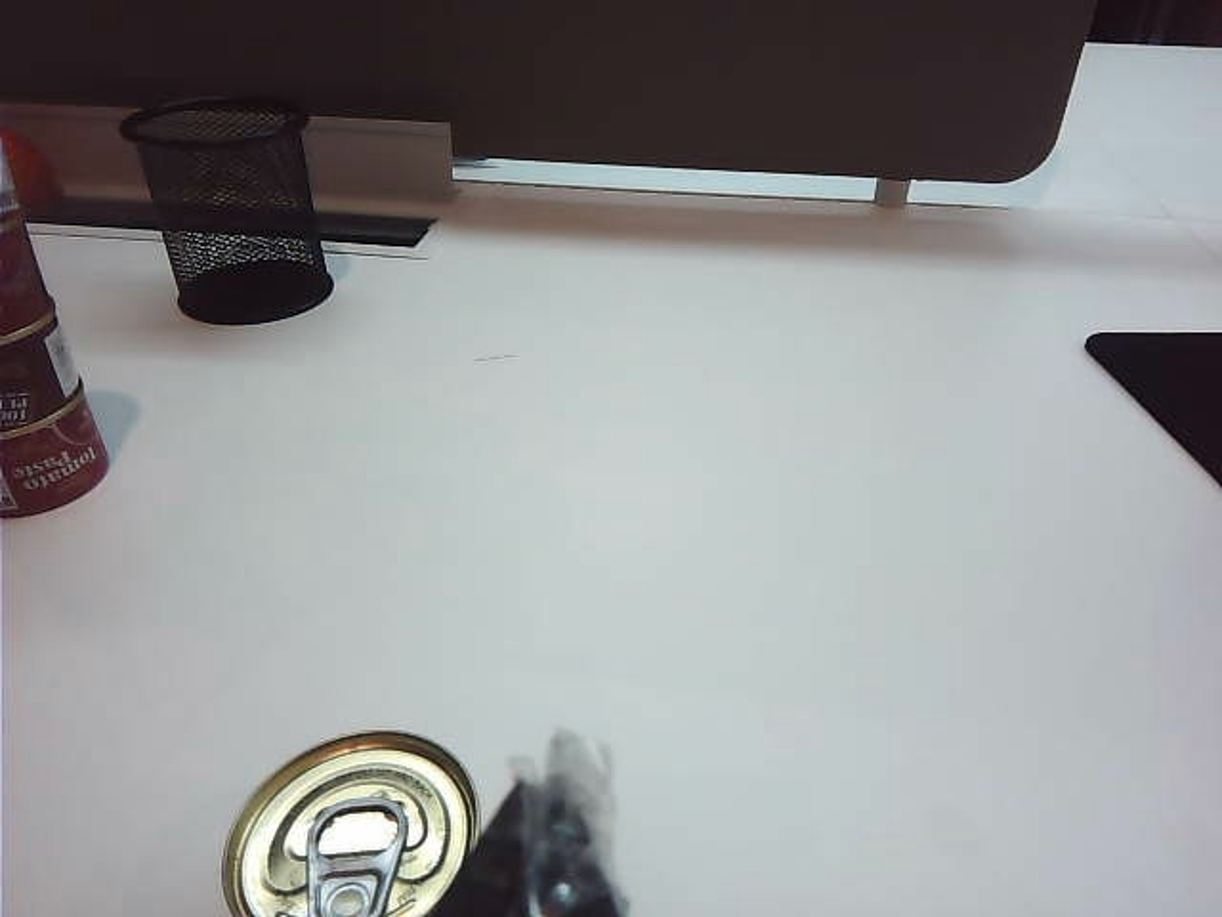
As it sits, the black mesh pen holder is 0.098 metres tall.
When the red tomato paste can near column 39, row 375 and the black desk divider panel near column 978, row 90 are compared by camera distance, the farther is the black desk divider panel.
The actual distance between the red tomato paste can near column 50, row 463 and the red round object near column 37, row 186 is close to 0.411 metres.
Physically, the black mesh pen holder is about 0.127 metres in length.
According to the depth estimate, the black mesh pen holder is 0.433 metres from the camera.
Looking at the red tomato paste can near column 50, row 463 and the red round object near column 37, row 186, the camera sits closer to the red tomato paste can.
